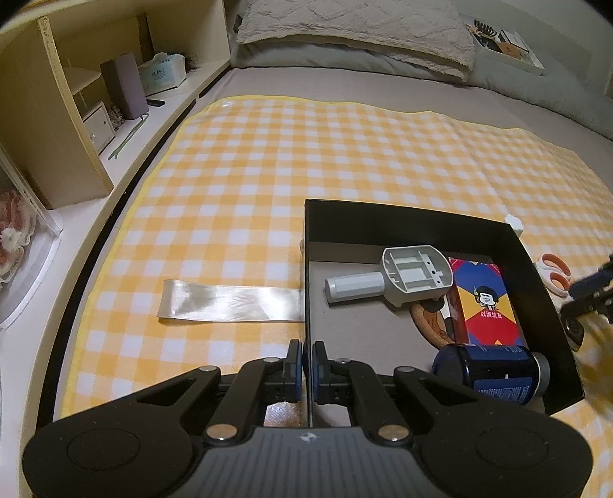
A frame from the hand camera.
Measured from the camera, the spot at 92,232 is 0.264 metres away.
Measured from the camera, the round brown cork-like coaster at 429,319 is 0.221 metres away.
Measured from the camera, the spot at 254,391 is 0.075 metres away.
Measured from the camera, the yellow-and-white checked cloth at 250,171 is 0.360 metres away.
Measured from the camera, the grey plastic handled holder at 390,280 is 0.221 metres away.
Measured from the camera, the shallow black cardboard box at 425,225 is 0.236 metres away.
